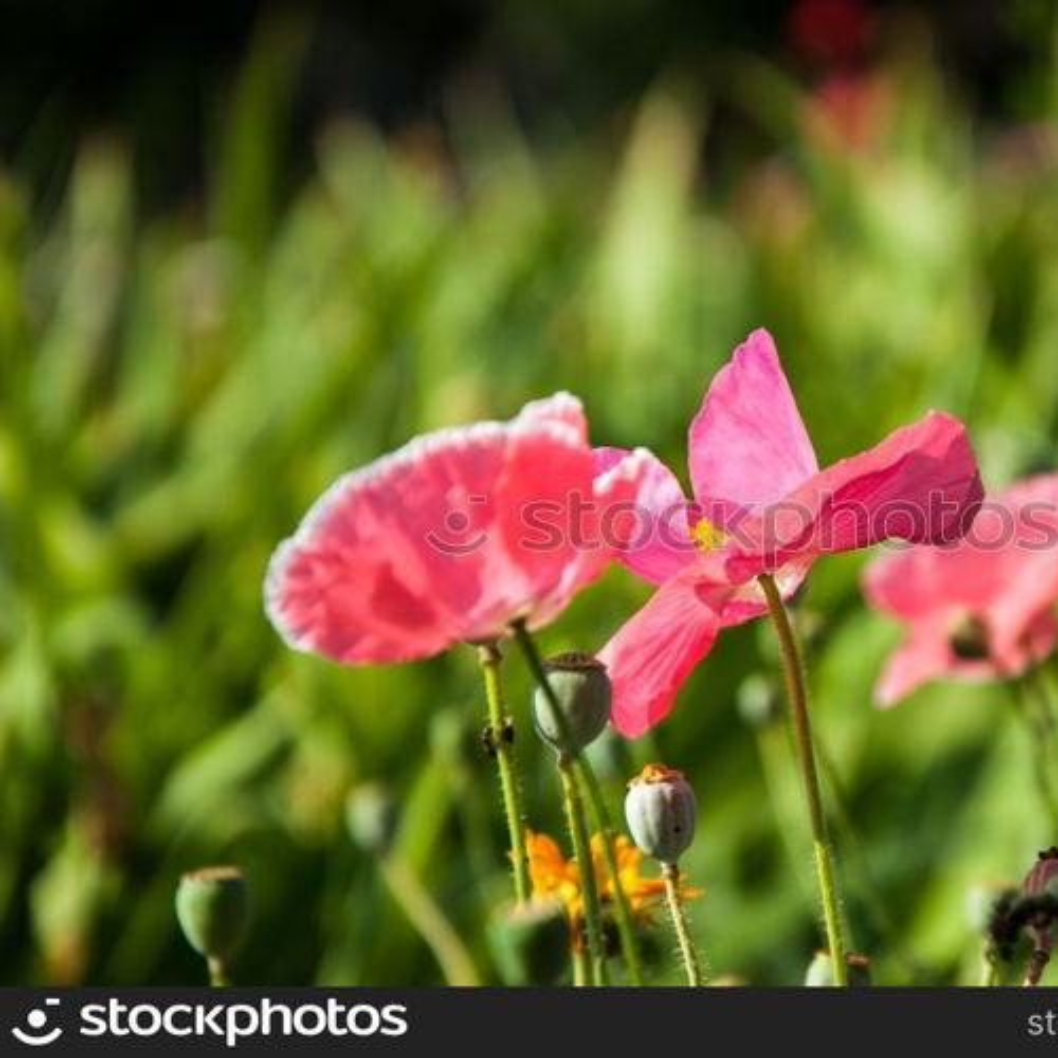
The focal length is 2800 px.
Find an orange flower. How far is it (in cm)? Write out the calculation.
Pixel: (570, 879)
Endpoints: (527, 860), (699, 896)
Size in the image = √((699 - 527)² + (896 - 860)²) = 176 px
Real size ≈ 2.8 cm
Depth = focal length × real size / size in the image = 2800 × 2.8 / 176 = 44.5 cm
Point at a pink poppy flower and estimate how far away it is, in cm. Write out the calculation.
Pixel: (764, 521)
Endpoints: (599, 652), (946, 415)
Size in the image = √((946 - 599)² + (652 - 415)²) = 420 px
Real size ≈ 6.6 cm
Depth = focal length × real size / size in the image = 2800 × 6.6 / 420 = 44.0 cm
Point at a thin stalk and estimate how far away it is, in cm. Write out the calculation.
Pixel: (809, 777)
Endpoints: (767, 574), (843, 984)
Size in the image = √((843 - 767)² + (984 - 574)²) = 417 px
Real size ≈ 6.2 cm
Depth = focal length × real size / size in the image = 2800 × 6.2 / 417 = 41.6 cm
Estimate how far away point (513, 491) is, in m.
0.401
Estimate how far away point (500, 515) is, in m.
0.403
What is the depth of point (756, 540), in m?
0.428
